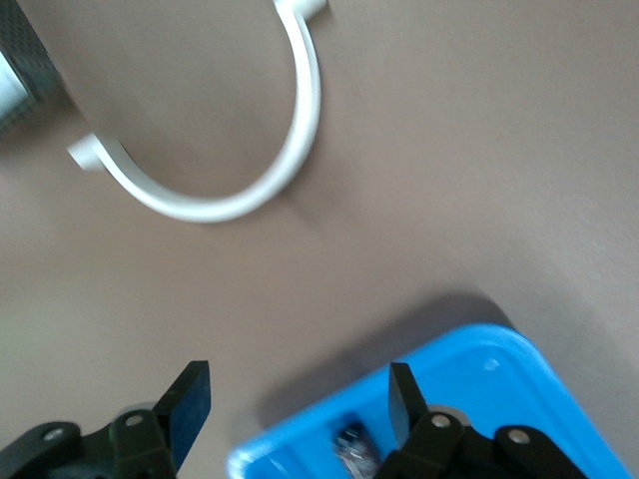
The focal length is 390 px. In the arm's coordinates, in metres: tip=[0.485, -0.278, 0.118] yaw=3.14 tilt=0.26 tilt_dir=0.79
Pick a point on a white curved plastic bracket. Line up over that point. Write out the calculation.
White curved plastic bracket: at (96, 152)
Where the gripper would land: (339, 283)
Error right in the image ~ -0.162 m
Error up in the image ~ 0.097 m
Image right, in the arm's axes = (cos(yaw), sin(yaw)) = (cos(3.14), sin(3.14)) = (-1.000, 0.002)
Image up, in the arm's axes = (-sin(yaw), cos(yaw)) = (-0.002, -1.000)
Move = error right * image right + error up * image up = -0.162 * (-1.000, 0.002) + 0.097 * (-0.002, -1.000) = (0.162, -0.097) m
Goal = tip + move = (0.485, -0.278) + (0.162, -0.097) = (0.647, -0.375) m
Distance to move = sqrt(0.162**2 + (-0.097)**2) = 0.189 m
Lined up before moving (within 0.02 m)? 0.189 >= 0.02, so no
